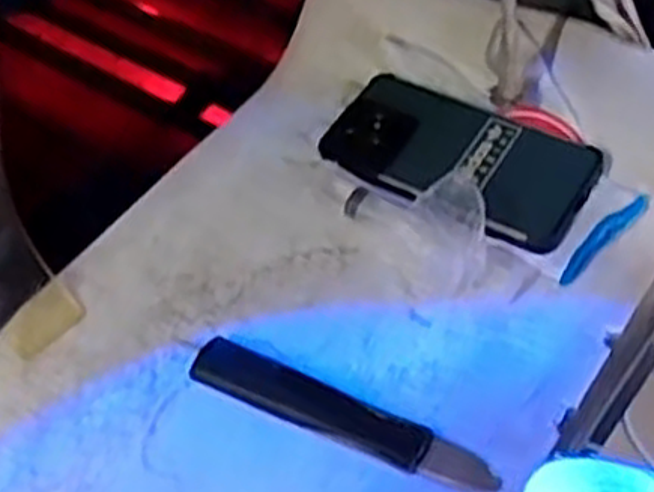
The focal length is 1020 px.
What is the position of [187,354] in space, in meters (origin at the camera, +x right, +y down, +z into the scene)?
(-0.075, 0.058, 0.564)

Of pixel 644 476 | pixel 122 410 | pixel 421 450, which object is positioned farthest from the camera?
pixel 122 410

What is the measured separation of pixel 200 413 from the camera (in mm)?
543

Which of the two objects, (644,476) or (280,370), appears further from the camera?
(280,370)

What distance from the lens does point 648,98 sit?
1.858 feet

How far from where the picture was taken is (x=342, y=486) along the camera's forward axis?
1.678ft

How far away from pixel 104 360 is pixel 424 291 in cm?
17.9

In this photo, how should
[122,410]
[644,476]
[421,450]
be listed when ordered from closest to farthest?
[644,476]
[421,450]
[122,410]

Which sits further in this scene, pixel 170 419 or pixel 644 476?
pixel 170 419

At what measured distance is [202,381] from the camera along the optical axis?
54.9 cm

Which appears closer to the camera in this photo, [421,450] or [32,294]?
[421,450]

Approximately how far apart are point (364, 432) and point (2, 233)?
233mm

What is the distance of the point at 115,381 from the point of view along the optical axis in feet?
1.839

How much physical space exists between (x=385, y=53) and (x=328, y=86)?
4.8 cm

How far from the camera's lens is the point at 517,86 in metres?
0.607

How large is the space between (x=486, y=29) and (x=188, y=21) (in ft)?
0.959

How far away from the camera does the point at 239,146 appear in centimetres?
66.1

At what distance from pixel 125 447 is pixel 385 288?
160 mm

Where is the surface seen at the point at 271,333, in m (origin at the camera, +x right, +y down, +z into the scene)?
(-0.030, 0.048, 0.570)

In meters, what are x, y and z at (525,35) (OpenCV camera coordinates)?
(0.127, -0.134, 0.637)

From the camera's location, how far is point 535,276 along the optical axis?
1.876ft

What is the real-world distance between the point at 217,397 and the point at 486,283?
6.28 inches

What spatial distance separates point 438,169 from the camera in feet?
2.011
